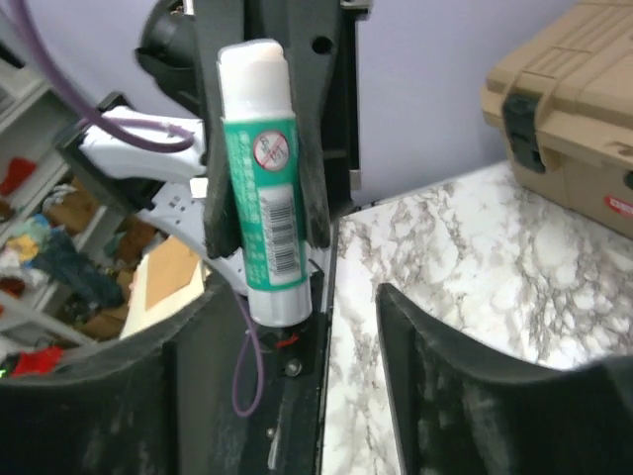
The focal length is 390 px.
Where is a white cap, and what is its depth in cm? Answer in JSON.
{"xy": [253, 74], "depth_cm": 9.3}
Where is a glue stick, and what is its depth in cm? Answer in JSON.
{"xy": [260, 124], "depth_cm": 9.6}
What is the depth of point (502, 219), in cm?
61.6
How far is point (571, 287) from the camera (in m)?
0.50
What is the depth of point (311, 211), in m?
0.10
